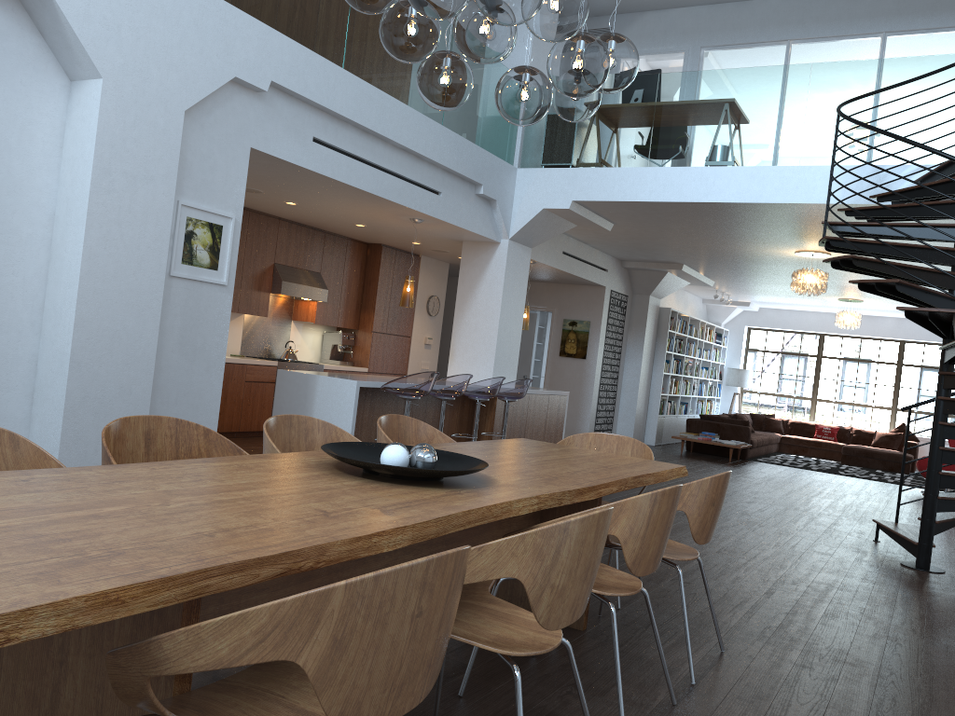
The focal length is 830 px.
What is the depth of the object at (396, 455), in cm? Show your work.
Edges: (380, 455), (410, 455)
True size ≈ 10.2 cm
Size in pixels = 410 - 380 = 30 px
Distance from the camera = focal length × true size / size in pixels = 830 × 10.2 / 30 = 282.2 cm
